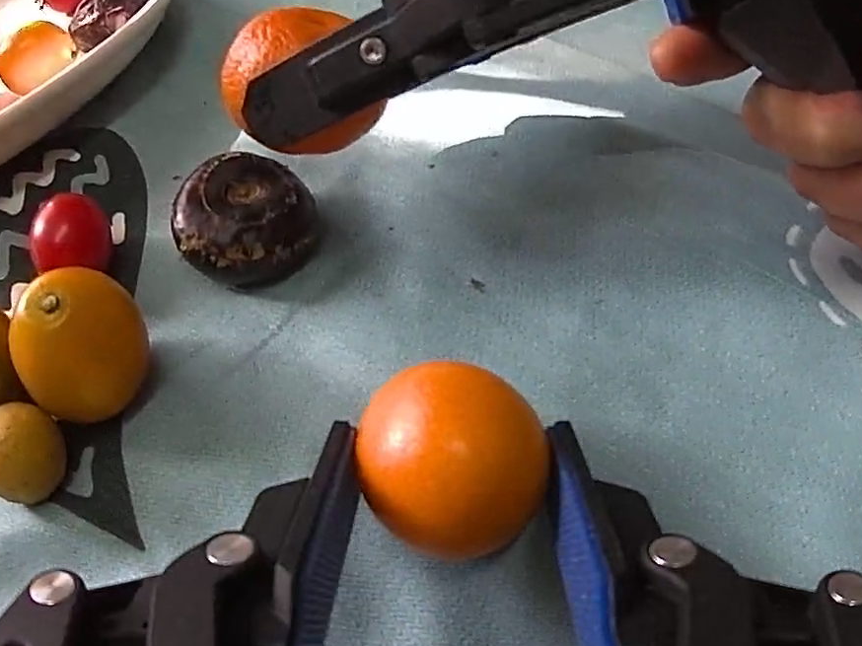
**In the image, is the dark brown fruit at 243,223 down or up with respect to the orange at 451,446?**
up

**how far and which way, in camera directions (left/right, up/down, forward/back), is the orange at 451,446 from the white plate at 7,125? Give it in millimeters.**
155 mm to the right / 81 mm down / 69 mm back

**Consider the orange at 451,446. Is the red tomato at 67,232 to its right or its left in the image?**
left

**To place the white plate at 7,125 at the dark brown fruit at 243,223, which direction across the image would it travel, left or right?**
right

**In the displayed image, does the white plate at 7,125 lie down or up relative to the red tomato at 67,232?**
up

